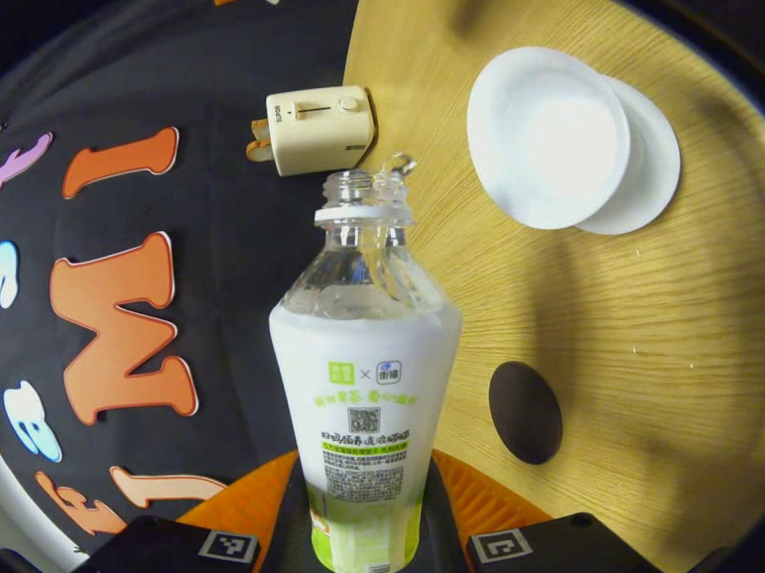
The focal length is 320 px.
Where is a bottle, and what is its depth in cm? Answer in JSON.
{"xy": [364, 318], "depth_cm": 7.6}
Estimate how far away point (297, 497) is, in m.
0.10
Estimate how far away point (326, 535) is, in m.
0.11
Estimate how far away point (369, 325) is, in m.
0.07
